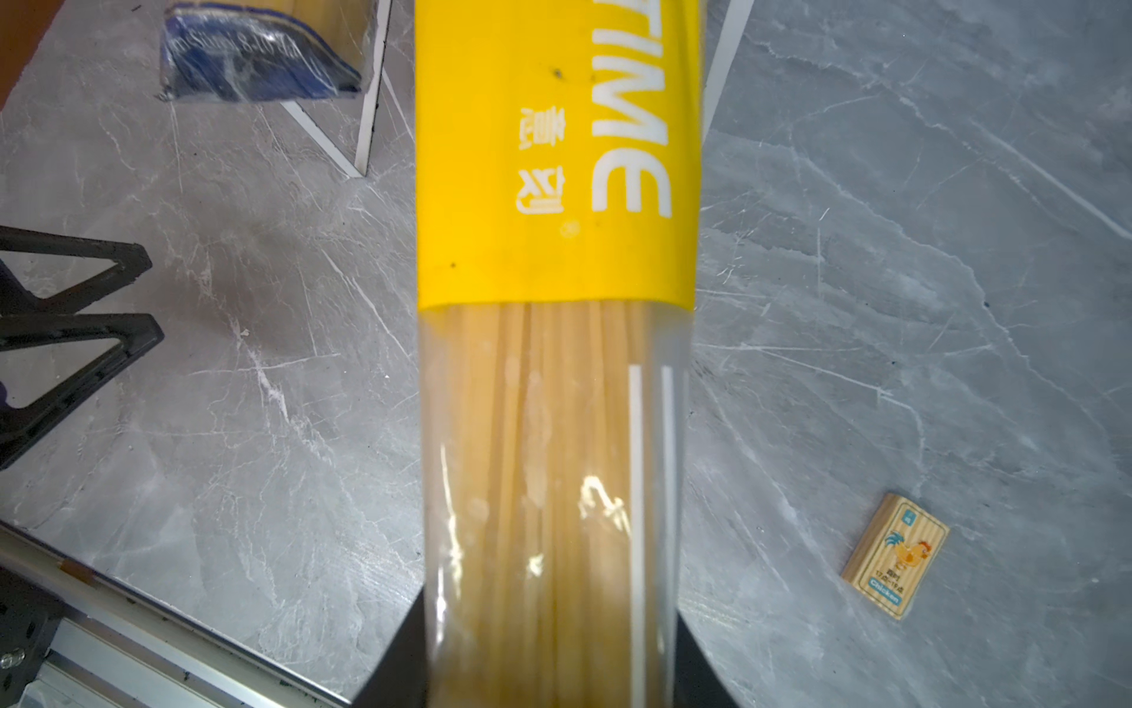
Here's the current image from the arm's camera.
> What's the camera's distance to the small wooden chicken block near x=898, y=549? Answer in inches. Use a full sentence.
The depth of the small wooden chicken block near x=898, y=549 is 9 in.
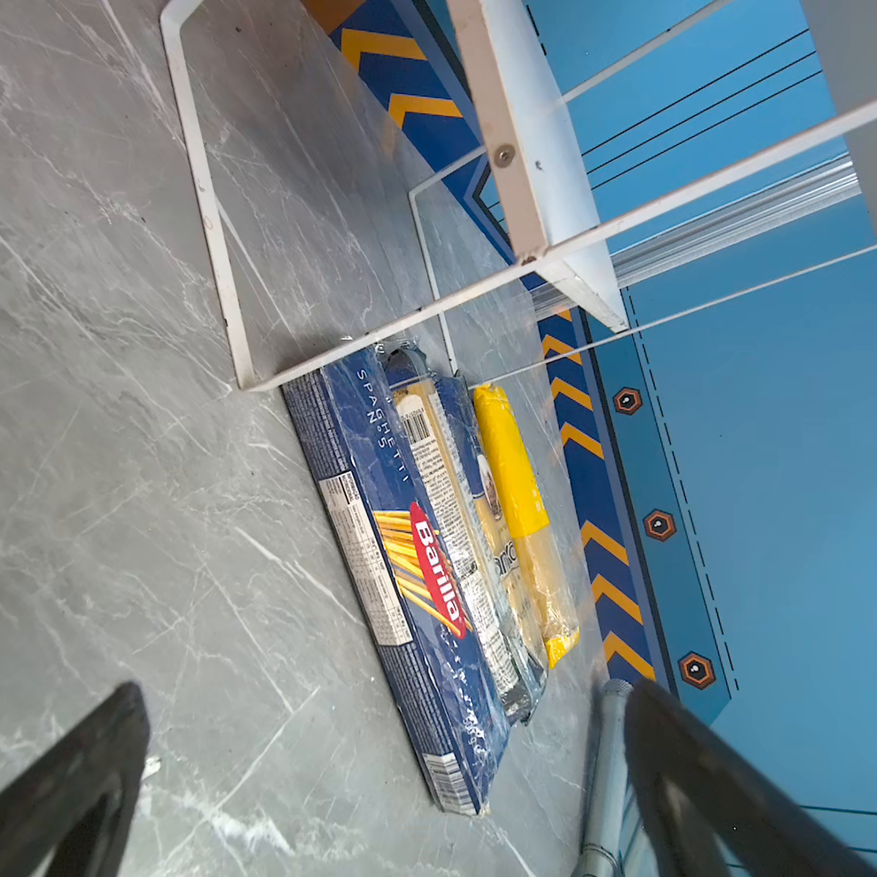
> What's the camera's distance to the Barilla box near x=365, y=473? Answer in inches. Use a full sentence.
The depth of the Barilla box near x=365, y=473 is 11 in.
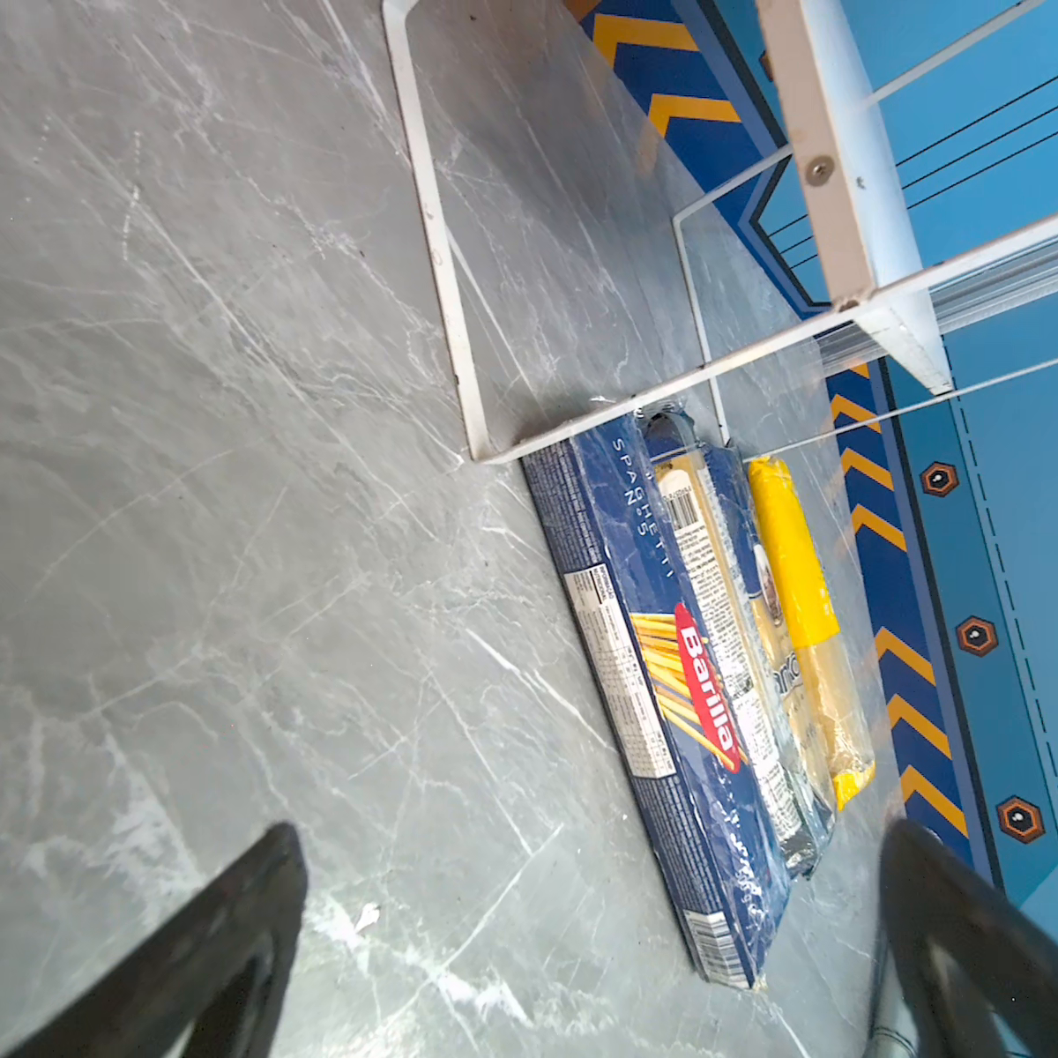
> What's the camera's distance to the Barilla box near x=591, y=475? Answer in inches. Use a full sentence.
The depth of the Barilla box near x=591, y=475 is 11 in.
